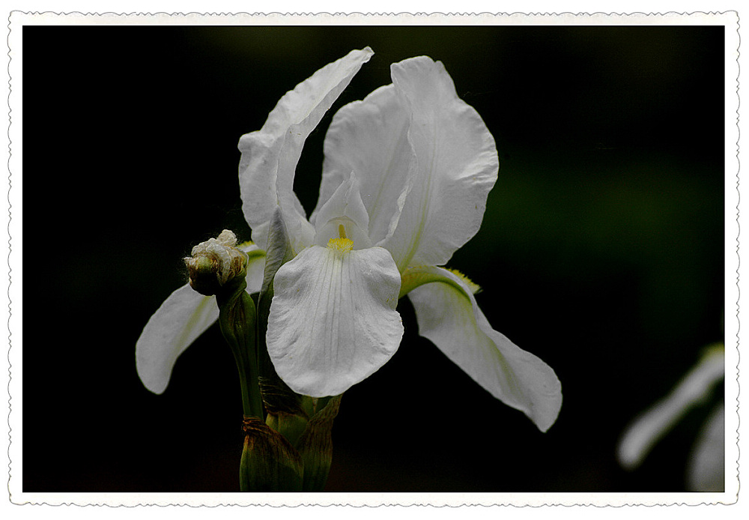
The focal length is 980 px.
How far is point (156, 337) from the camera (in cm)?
31.1
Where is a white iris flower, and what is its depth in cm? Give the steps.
Position in the image: (367, 240)
Endpoints: (340, 392), (397, 63)
Size in the image = √((397 - 340)² + (392 - 63)²) = 334 px
Actual size ≈ 9.9 cm
Depth = focal length × actual size / size in the image = 980 × 9.9 / 334 = 29.0 cm
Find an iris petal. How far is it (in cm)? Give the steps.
Position in the image: (441, 167)
Endpoints: (440, 62), (441, 264)
Size in the image = √((441 - 440)² + (264 - 62)²) = 202 px
Actual size ≈ 6.0 cm
Depth = focal length × actual size / size in the image = 980 × 6.0 / 202 = 29.1 cm
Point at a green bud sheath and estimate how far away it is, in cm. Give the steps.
Position in the image: (318, 444)
Endpoints: (310, 490), (326, 398)
Size in the image = √((326 - 310)² + (490 - 398)²) = 93 px
Actual size ≈ 2.6 cm
Depth = focal length × actual size / size in the image = 980 × 2.6 / 93 = 27.4 cm
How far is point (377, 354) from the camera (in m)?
0.251
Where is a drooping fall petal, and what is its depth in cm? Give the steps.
Position in the image: (481, 345)
Endpoints: (407, 271), (555, 418)
Size in the image = √((555 - 407)² + (418 - 271)²) = 209 px
Actual size ≈ 6.3 cm
Depth = focal length × actual size / size in the image = 980 × 6.3 / 209 = 29.5 cm
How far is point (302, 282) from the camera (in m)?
0.263
